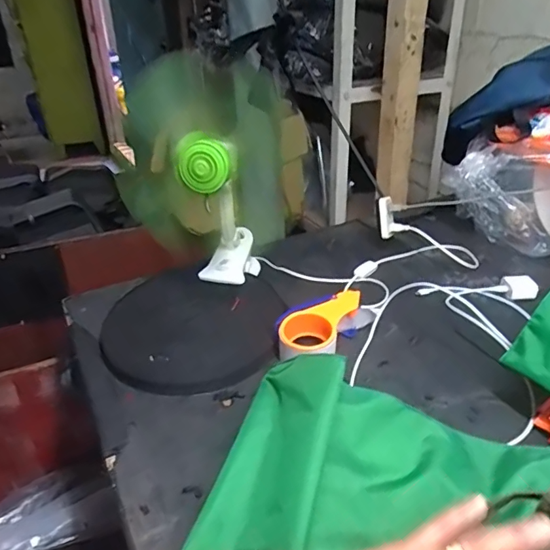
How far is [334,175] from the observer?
4.909ft

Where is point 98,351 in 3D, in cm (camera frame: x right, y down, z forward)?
(-26.2, 11.3, 70.4)

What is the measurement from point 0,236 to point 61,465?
76.2cm

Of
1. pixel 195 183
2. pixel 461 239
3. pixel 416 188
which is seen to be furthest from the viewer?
pixel 416 188

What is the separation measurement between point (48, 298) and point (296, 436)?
129.2 cm

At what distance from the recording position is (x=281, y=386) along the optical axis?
0.504m

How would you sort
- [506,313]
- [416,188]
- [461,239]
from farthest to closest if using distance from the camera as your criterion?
[416,188] > [461,239] > [506,313]

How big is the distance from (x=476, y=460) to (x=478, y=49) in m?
1.345

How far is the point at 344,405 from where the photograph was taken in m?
0.480

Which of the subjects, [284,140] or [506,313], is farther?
[284,140]

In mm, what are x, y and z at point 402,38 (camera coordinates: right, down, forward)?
(303, -562, 1127)

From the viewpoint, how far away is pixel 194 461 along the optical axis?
0.545 m

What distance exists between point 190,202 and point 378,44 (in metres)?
0.688

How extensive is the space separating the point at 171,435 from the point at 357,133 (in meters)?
1.699

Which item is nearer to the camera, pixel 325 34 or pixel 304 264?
pixel 304 264

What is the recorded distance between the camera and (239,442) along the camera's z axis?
46.7 centimetres

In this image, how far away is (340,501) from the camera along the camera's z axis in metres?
0.436

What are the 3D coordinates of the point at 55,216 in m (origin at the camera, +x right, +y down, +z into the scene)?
(-0.647, -0.172, 1.393)

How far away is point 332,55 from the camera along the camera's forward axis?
129.5 cm

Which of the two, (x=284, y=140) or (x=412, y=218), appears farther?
(x=284, y=140)

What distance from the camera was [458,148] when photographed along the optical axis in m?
0.973

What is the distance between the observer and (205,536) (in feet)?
1.334

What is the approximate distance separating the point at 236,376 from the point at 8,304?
110.4 cm
